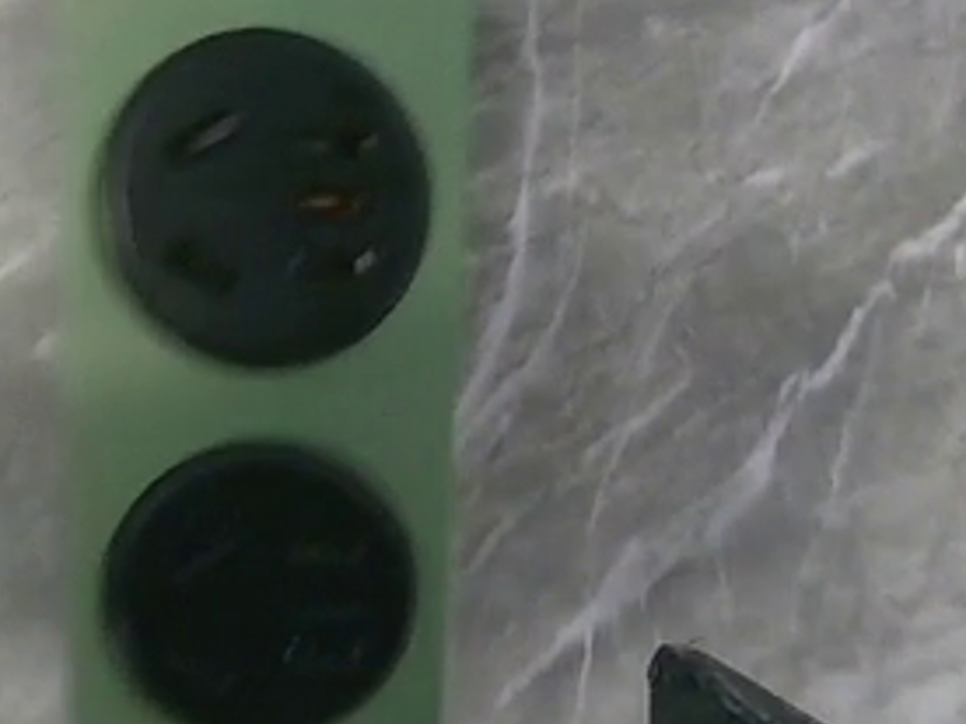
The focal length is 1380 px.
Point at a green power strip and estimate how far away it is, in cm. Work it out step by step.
Location: (432, 414)
Edges: (71, 500), (453, 500)
Apparent size = 453 − 71 = 382 px
True size ≈ 4.4 cm
Distance from the camera = focal length × true size ÷ apparent size = 1380 × 4.4 ÷ 382 = 15.9 cm
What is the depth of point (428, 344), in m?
0.16
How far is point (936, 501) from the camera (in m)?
0.20
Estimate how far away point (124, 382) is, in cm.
15.3
